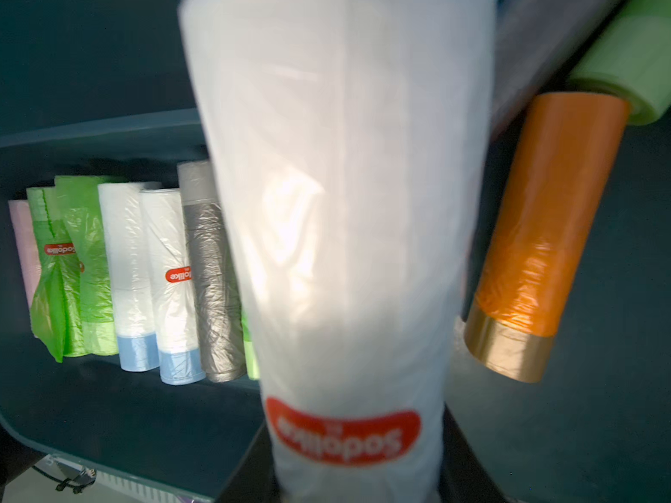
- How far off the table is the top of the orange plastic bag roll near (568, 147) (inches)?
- approx. 1.6 inches
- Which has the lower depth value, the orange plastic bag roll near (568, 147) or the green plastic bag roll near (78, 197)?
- the orange plastic bag roll
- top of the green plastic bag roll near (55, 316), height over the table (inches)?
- approx. 2.2 inches
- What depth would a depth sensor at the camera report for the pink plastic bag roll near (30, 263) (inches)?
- approx. 10.5 inches
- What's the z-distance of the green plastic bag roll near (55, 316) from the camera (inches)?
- approx. 9.9 inches
